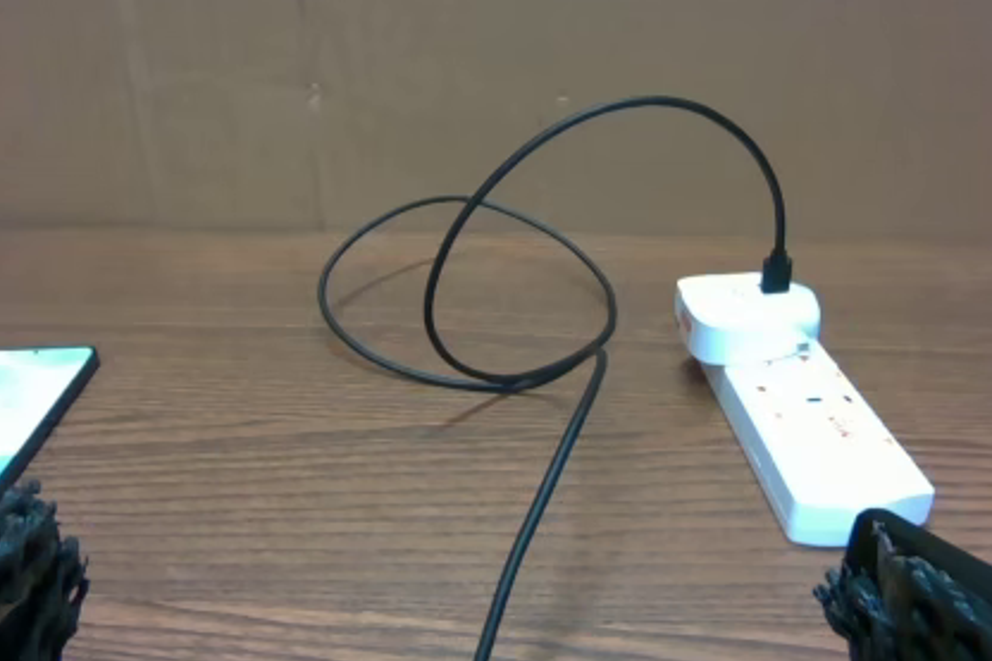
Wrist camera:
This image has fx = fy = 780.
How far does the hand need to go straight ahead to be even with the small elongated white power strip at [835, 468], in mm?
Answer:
Along where the gripper points, the separation between its tips and the small elongated white power strip at [835, 468] is 197mm.
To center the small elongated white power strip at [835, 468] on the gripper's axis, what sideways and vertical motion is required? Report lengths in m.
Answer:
The sideways and vertical offset from the gripper's axis to the small elongated white power strip at [835, 468] is 0.158m to the right and 0.150m down.
